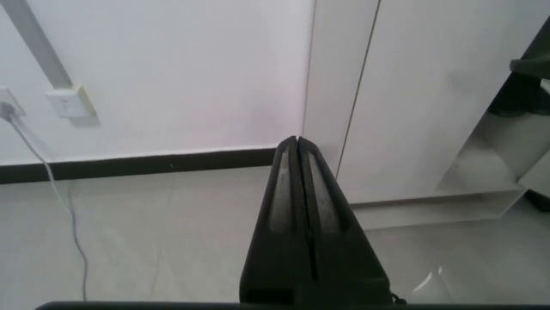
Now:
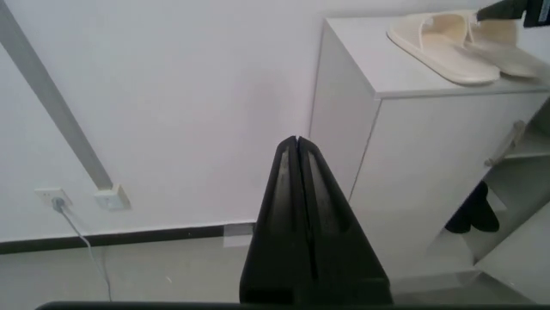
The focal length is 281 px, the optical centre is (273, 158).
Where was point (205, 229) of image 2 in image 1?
[191, 158]
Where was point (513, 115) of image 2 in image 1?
out of view
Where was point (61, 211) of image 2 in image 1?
[10, 120]
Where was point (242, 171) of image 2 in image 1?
[231, 68]
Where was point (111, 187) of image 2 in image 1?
[70, 86]
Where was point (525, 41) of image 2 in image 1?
out of view
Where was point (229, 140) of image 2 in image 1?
[212, 15]
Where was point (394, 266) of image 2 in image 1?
[422, 175]
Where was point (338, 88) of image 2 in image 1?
out of view
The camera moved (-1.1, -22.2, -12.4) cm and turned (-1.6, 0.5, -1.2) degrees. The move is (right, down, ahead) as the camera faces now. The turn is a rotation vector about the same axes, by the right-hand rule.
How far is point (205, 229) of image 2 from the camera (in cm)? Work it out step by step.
Match in image 1: (191, 158)
Lens distortion: small
With the camera's turn undone = (191, 158) rotated by (1.6, -0.5, 1.2) degrees = (188, 148)
Shift in y = 148 - 229 = -81 px
Pixels from centre = 148 - 158 = -10 px
Depth = (focal length · move down - pixels from centre · move ahead) / shift = (281 · (-22.2) - (-10) · (-12.4)) / (-81) = (-6238.2 - 124) / (-81) = -6362.2 / (-81) = 78.5 cm
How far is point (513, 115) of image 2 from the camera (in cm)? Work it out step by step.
Match in image 1: out of view, so can't triangulate
Depth by eye ≈ 32.9 cm
